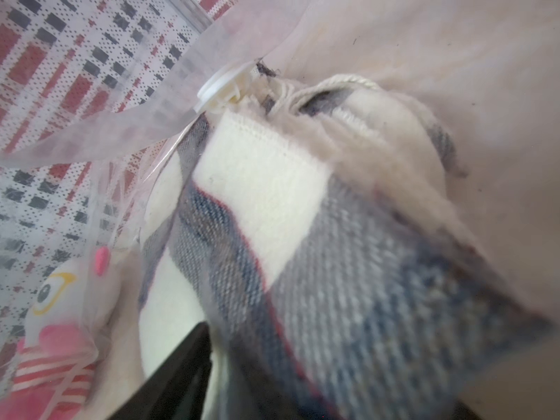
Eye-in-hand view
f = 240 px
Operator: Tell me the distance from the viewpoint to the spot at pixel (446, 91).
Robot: Approximately 5.2 in.
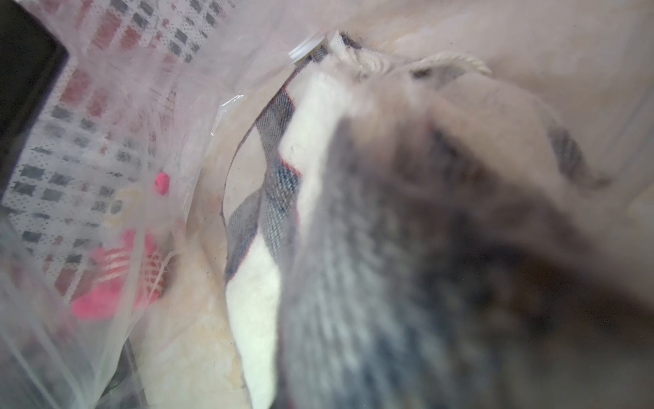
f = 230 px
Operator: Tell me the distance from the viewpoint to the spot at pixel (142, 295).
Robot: Approximately 12.3 in.
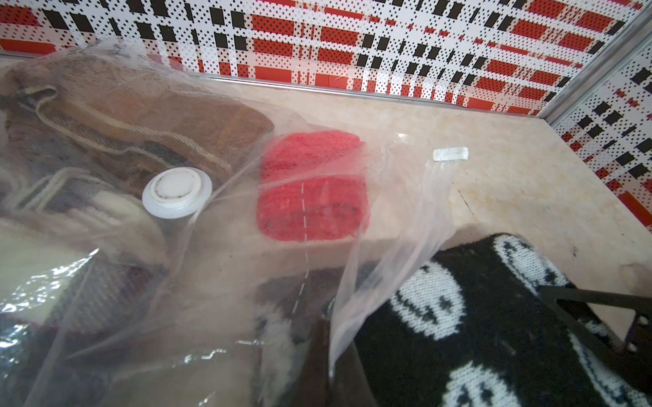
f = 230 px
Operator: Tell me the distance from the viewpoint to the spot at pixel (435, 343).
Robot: Approximately 6.4 in.
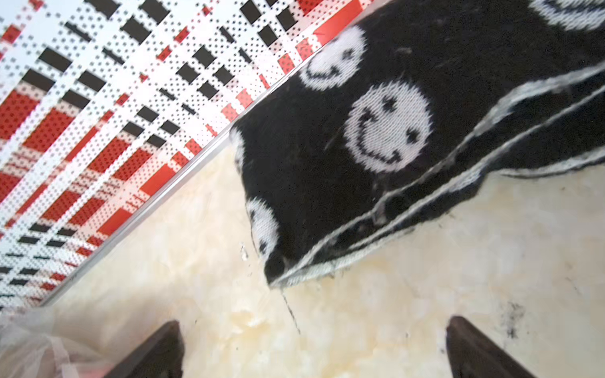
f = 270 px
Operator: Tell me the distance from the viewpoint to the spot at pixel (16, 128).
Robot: Approximately 12.8 in.
